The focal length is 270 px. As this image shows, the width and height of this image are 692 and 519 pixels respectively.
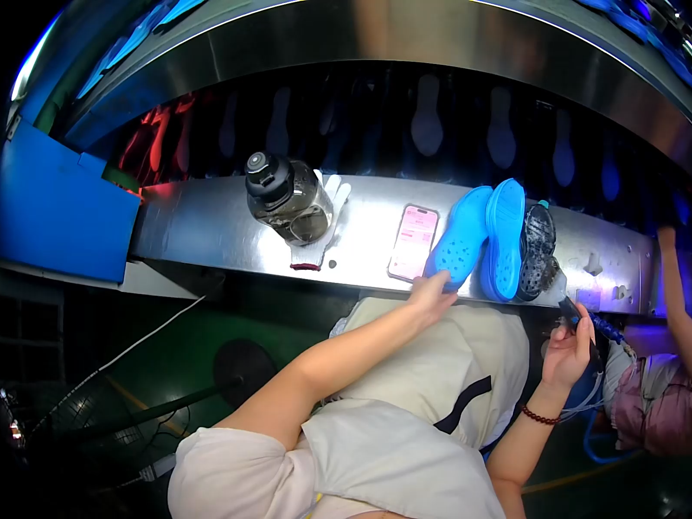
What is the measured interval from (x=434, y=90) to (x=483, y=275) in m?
0.48

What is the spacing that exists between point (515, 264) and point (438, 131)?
0.37 m

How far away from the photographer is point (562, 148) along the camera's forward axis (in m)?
0.49

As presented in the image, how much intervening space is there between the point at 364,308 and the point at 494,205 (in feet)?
1.10

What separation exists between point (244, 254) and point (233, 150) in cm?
34.4

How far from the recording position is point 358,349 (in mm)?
328

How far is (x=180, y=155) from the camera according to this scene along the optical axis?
2.394ft

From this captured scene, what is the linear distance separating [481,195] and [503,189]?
0.05 metres

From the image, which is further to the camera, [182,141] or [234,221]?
[182,141]

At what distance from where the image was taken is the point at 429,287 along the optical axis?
0.37m

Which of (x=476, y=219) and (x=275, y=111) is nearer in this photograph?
(x=476, y=219)

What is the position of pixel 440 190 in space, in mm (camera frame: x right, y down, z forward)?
(194, -147, 521)

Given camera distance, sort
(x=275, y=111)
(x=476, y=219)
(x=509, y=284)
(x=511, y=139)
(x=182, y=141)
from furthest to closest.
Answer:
(x=182, y=141), (x=275, y=111), (x=511, y=139), (x=476, y=219), (x=509, y=284)

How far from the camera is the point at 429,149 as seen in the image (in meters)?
0.58

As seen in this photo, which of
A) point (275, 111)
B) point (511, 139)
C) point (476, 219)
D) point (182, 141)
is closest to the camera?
point (476, 219)

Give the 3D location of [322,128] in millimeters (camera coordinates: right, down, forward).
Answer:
(-65, -331, 618)

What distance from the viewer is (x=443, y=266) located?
0.44 m

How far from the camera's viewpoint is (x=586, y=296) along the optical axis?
41.5 centimetres

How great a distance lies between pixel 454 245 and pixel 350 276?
213 millimetres

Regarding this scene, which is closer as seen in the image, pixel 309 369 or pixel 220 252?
pixel 309 369

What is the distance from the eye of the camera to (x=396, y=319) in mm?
347

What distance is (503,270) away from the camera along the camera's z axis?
434 millimetres

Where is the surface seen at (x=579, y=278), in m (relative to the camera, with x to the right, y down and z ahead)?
(0.527, 0.035, 0.431)
